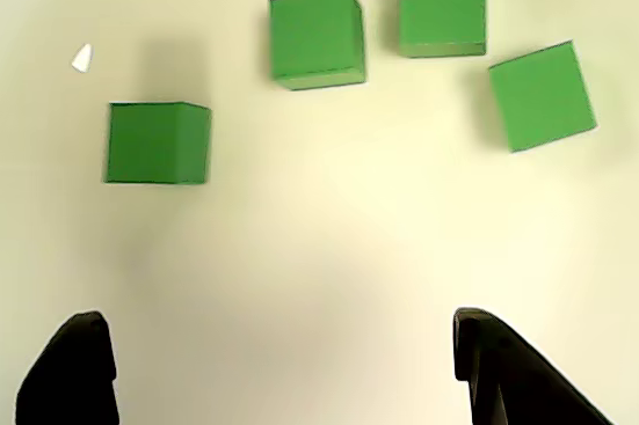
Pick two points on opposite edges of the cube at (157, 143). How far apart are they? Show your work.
Physical span ≈ 2.2 cm
Opposite edges: (157, 182), (159, 103)
Apparent span = √((159 − 157)² + (182 − 103)²) = 79 px
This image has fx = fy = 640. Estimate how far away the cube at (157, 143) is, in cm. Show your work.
Distance from the camera = focal length × physical span / apparent span = 640 × 2.2 / 79 = 17.8 cm
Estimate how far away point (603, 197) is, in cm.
17.0
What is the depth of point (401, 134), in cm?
17.9
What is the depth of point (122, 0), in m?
0.19
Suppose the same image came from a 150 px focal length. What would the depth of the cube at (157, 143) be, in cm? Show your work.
Distance from the camera = focal length × physical span / apparent span = 150 × 2.2 / 79 = 4.2 cm
